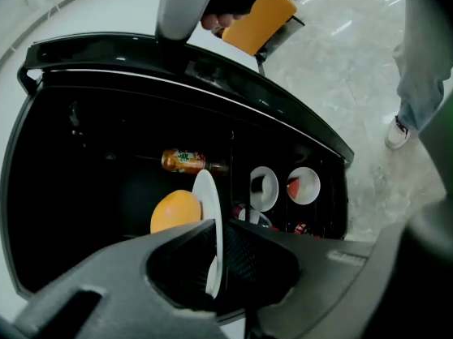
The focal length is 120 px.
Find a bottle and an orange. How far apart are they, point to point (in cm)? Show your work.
Bottle: pixel (184, 160), depth ≈ 30.5 cm
Orange: pixel (175, 211), depth ≈ 14.1 cm
Gap across the image ≈ 6.7 cm
Depth gap = 30.5 − 14.1 = 16.4 cm
Straight-line distance = √(gap across the image² + depth gap²) = √(6.7² + 16.4²) = 17.7 cm
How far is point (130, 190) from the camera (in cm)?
35.7
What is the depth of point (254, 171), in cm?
41.0
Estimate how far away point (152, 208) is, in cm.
37.0
